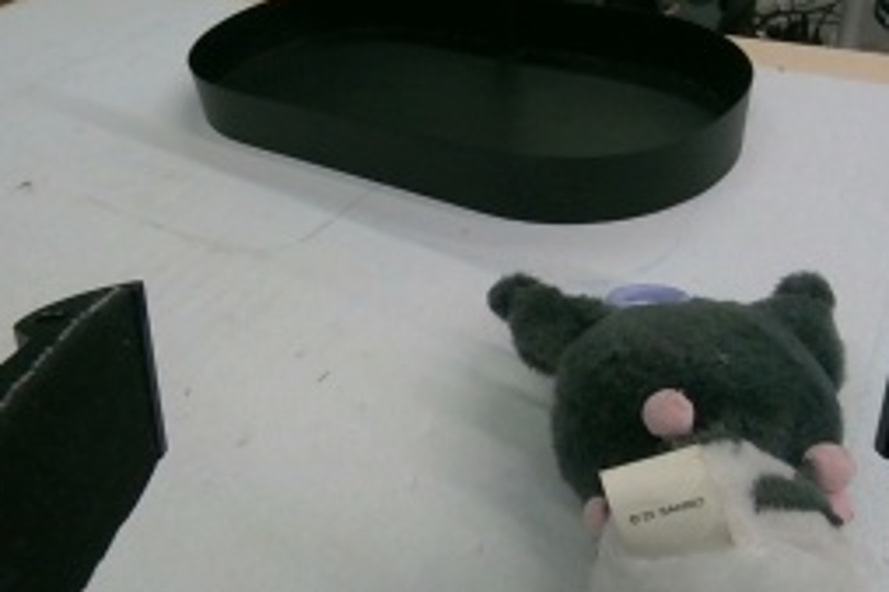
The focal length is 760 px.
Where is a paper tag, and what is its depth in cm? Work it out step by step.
Pixel: (663, 488)
Edges: (614, 523), (715, 494)
Apparent size = √((715 − 614)² + (523 − 494)²) = 105 px
Actual size ≈ 1.7 cm
Depth = focal length × actual size / apparent size = 760 × 1.7 / 105 = 12.3 cm
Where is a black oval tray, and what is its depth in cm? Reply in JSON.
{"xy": [533, 110], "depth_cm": 37.3}
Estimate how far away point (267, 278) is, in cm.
28.8
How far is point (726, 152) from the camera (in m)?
0.30
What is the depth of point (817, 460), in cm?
14.9
